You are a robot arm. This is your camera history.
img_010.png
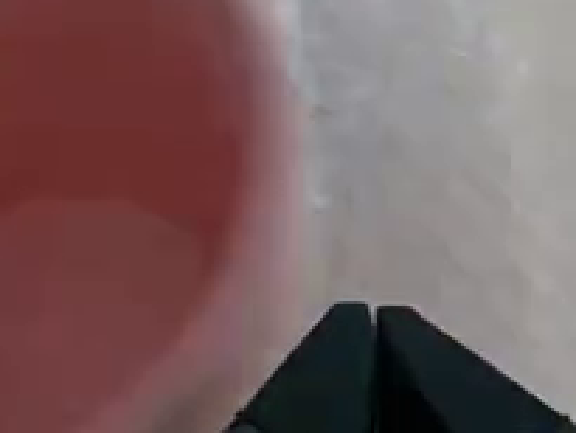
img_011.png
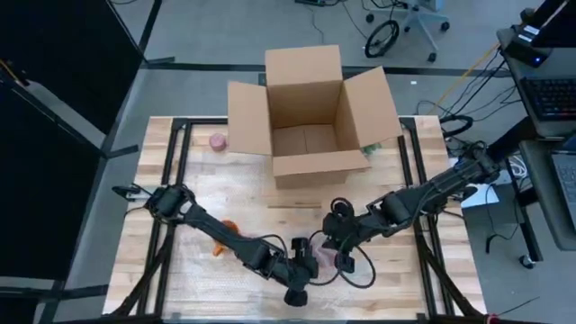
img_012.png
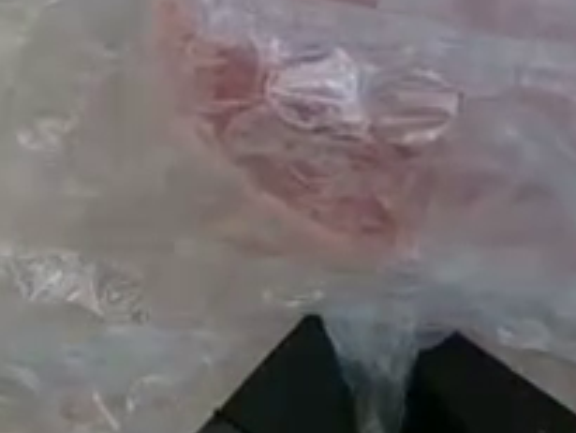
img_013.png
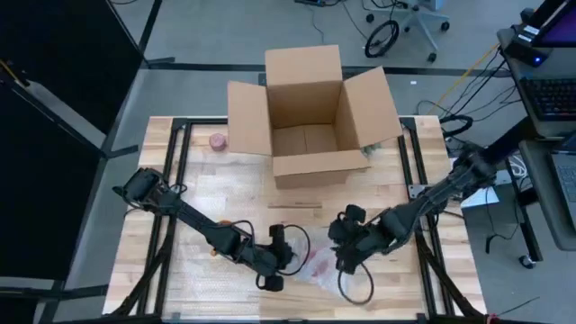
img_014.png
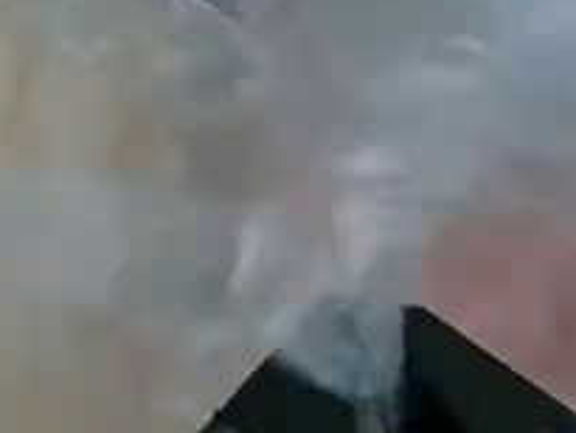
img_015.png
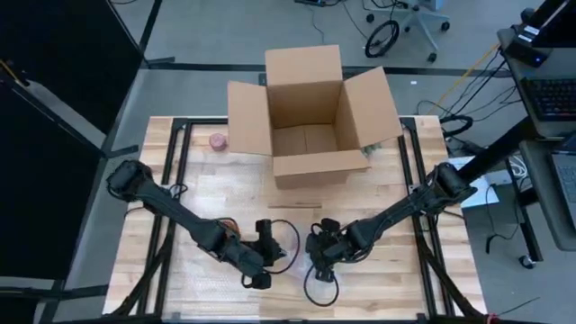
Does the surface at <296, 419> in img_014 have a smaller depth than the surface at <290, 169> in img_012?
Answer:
Yep.
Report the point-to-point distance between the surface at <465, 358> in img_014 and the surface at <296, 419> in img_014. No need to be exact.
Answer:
0.02 metres.
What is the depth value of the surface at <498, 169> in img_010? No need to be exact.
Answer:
0.20 metres.
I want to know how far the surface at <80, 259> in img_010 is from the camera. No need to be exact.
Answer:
0.19 metres.
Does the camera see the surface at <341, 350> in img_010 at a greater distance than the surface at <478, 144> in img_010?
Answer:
Nope.
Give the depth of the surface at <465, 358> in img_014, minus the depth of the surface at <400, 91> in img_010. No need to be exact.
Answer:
-0.12 metres.
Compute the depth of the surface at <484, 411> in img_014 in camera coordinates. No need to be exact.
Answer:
0.08 metres.
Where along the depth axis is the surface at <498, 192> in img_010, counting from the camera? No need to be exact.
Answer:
0.20 metres.
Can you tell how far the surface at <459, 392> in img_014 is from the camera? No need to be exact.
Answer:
0.08 metres.
